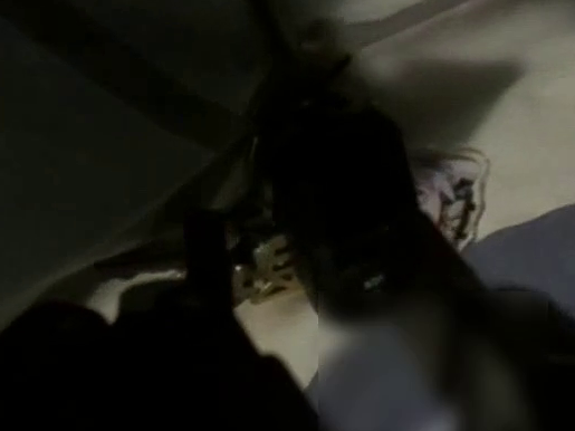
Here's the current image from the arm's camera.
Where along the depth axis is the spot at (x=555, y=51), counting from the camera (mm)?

186 millimeters.

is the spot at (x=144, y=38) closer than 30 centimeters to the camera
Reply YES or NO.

YES.

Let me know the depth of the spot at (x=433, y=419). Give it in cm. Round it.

24 centimeters.

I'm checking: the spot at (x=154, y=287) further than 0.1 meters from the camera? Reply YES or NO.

YES.

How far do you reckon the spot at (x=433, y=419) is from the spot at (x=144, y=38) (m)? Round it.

0.14 meters.

